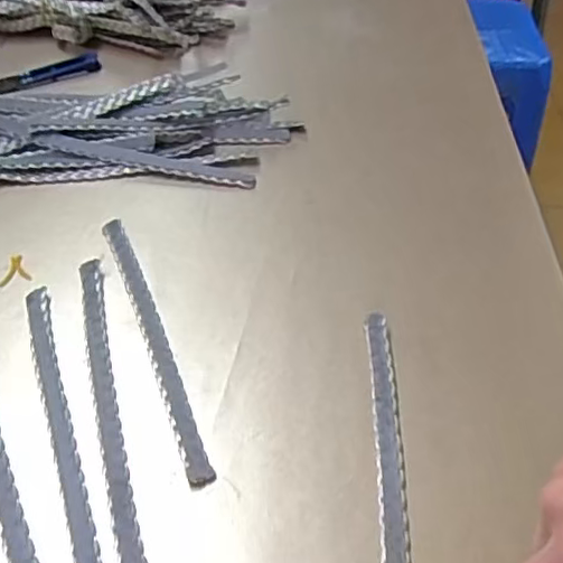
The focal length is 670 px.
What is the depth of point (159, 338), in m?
0.373
